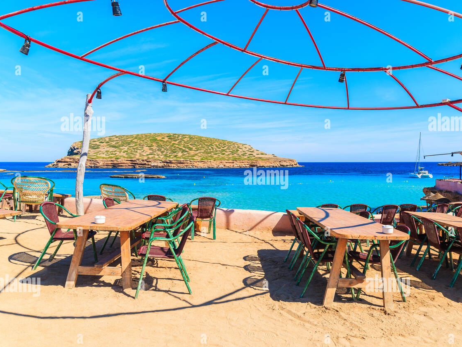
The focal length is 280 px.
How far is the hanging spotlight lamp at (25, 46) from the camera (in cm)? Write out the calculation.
Edges: (30, 40), (22, 53)
Actual size: about 20.7 cm
Apparent size = sqrt((30 - 22)^2 + (53 - 40)^2) = 15 px
Distance from the camera = focal length * actual size / apparent size = 280 * 20.7 / 15 = 386.4 cm
